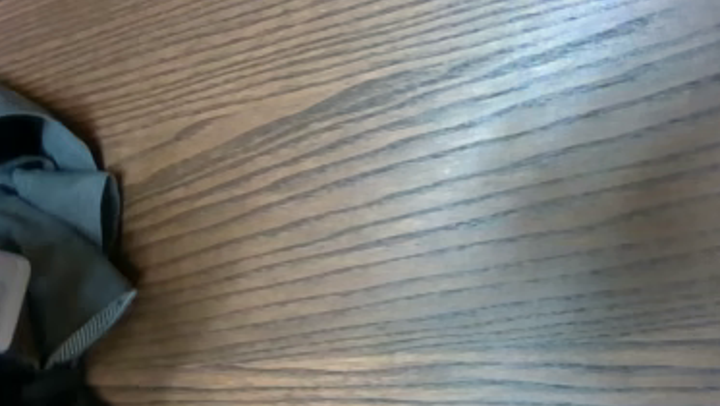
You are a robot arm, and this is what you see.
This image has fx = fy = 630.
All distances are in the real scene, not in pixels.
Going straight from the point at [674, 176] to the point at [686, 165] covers 0.2 in.
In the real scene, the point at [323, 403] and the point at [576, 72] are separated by 7.4 in, point to point.
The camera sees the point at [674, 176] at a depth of 8.9 in.
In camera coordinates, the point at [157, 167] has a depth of 12.2 in.
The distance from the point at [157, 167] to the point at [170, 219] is 1.0 in.
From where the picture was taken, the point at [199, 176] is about 11.9 in away.
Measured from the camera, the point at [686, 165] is 8.8 in away.
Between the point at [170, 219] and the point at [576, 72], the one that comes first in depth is the point at [576, 72].
